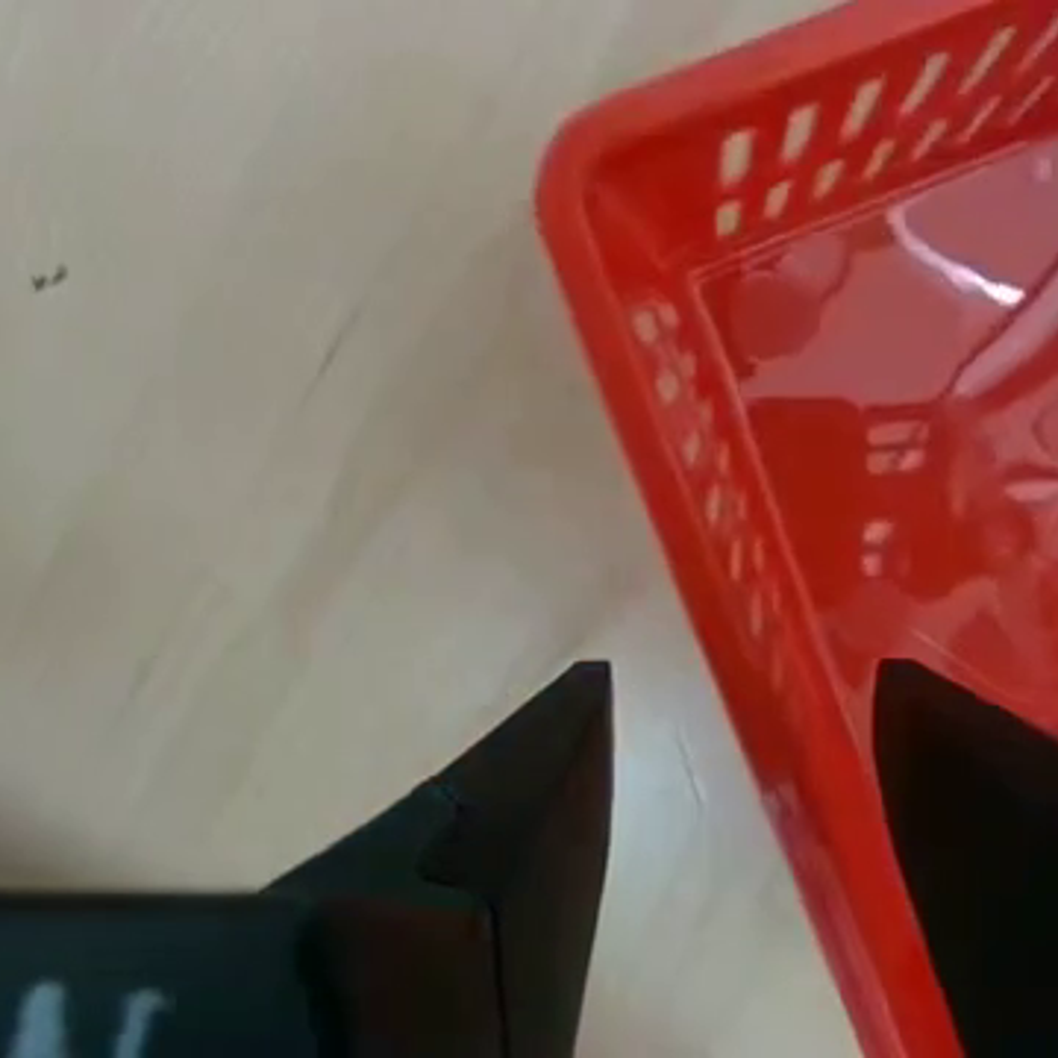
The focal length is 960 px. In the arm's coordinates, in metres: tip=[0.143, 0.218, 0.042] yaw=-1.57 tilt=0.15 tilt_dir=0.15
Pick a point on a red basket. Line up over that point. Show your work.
Red basket: pixel (1033, 504)
Spot straight below the gripper: (742, 702)
Error right in the image ≈ 0.047 m
Error up in the image ≈ 0.016 m
Image right, in the arm's axes = (cos(yaw), sin(yaw)) = (cos(-1.57), sin(-1.57)) = (0.001, -1.000)
Image up, in the arm's axes = (-sin(yaw), cos(yaw)) = (1.000, 0.001)
Move = error right × image right + error up × image up = 0.047 × (0.001, -1.000) + 0.016 × (1.000, 0.001) = (0.016, -0.047) m
Goal = tip + move = (0.143, 0.218) + (0.016, -0.047) = (0.159, 0.171) m
Length of the move = √(0.016² + (-0.047)²) = 0.050 m
Lined up before the move (within 0.02 m)? 0.050 ≥ 0.02, so no
